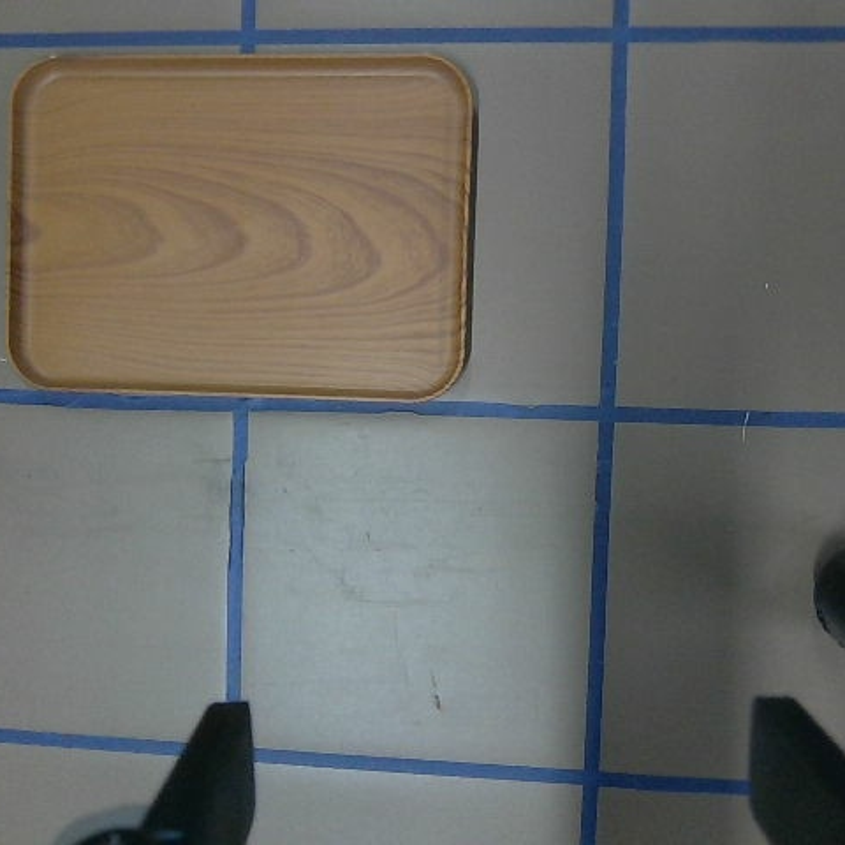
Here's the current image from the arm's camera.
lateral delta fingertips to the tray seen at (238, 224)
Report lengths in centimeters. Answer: Left: 14.1 centimeters.
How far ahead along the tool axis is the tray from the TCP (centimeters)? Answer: 39.5 centimeters.
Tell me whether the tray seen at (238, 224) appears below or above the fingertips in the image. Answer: Above.
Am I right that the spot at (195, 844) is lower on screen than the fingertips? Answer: Yes.
